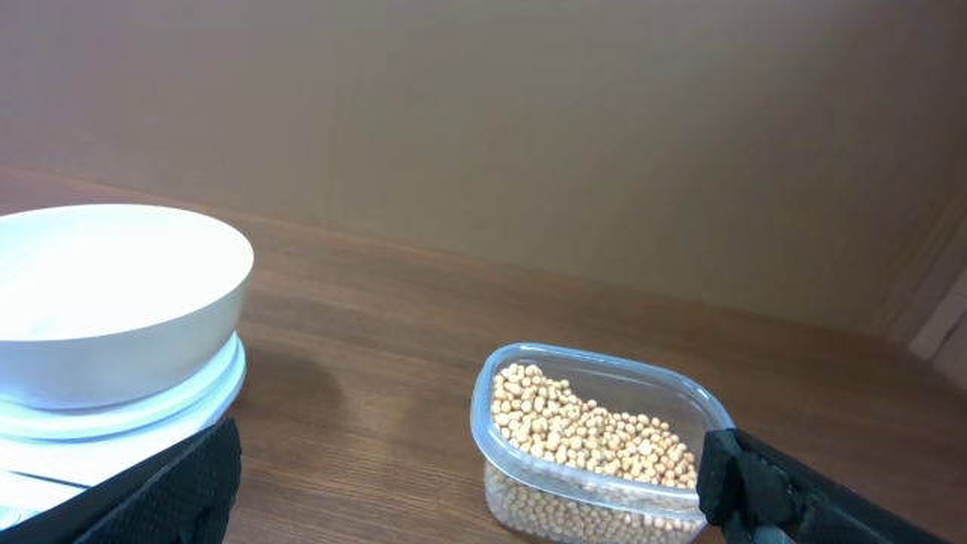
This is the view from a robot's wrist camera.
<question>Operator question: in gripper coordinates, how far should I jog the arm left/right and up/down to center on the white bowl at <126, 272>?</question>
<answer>left 26.1 cm; down 7.8 cm</answer>
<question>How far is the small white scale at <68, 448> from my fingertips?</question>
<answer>28.2 cm</answer>
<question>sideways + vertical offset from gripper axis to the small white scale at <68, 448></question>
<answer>left 22.1 cm; down 12.3 cm</answer>
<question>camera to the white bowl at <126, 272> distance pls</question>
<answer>35.7 cm</answer>
